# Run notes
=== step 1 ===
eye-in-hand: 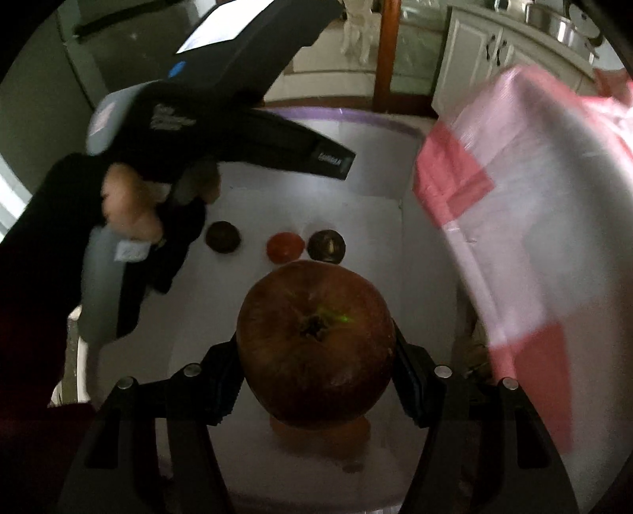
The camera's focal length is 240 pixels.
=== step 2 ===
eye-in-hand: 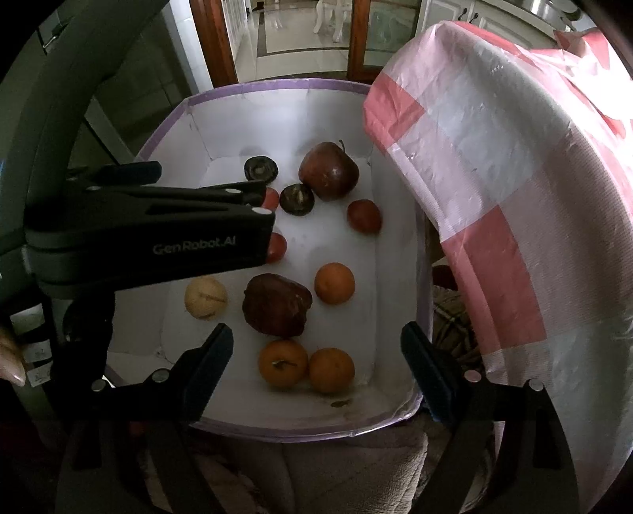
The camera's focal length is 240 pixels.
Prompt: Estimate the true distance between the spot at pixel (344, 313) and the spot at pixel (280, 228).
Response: 12 centimeters

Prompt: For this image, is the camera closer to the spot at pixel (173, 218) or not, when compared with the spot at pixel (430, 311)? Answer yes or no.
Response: yes

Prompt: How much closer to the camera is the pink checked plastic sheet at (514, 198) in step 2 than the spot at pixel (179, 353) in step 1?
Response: 15 centimeters

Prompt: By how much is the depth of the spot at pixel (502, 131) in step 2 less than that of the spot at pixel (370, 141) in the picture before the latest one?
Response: 17 centimeters

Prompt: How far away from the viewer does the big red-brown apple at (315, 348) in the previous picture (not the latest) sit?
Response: 7 centimeters

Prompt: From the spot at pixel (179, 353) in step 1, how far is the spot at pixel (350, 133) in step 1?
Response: 31 centimeters

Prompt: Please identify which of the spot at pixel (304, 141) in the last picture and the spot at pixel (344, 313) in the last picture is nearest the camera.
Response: the spot at pixel (344, 313) in the last picture

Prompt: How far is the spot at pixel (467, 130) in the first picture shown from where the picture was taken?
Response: 8 centimeters

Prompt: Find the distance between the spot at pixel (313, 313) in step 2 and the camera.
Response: 25 centimeters

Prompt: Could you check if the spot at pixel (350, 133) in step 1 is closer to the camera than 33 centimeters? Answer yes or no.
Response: yes

